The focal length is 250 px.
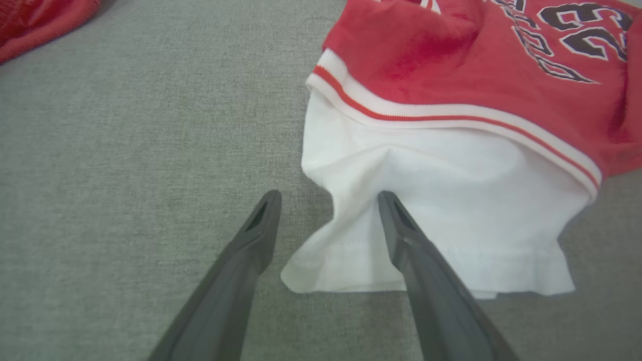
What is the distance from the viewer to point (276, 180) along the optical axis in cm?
10.8

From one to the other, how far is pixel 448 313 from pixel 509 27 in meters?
0.177

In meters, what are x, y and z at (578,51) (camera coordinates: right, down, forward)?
(0.194, -0.091, 0.171)

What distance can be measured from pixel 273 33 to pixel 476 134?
0.135 m

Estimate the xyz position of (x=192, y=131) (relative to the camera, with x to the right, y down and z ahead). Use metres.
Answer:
(-0.061, -0.020, 0.117)

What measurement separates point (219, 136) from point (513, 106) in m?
0.136

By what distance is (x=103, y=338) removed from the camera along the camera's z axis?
7.8 cm

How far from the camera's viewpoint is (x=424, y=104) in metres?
0.118

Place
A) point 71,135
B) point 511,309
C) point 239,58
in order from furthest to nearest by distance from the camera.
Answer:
point 239,58 → point 71,135 → point 511,309

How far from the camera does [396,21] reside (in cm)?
9.9

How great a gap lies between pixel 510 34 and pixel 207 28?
0.628ft

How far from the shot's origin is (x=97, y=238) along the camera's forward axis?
0.302 ft

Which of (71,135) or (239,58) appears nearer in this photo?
(71,135)

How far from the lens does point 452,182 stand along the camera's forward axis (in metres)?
0.094

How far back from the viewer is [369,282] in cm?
9.3

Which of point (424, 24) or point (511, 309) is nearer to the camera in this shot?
point (511, 309)

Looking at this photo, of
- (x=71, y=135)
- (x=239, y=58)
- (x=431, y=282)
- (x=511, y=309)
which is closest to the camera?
(x=431, y=282)

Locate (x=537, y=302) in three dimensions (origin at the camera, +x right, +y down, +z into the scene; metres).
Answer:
(0.086, 0.051, 0.093)

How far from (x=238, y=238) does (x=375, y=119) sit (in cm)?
8.1

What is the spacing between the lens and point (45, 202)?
0.317 feet

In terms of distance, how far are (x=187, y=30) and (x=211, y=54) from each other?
1.36 inches

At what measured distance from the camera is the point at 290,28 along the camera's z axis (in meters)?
0.164
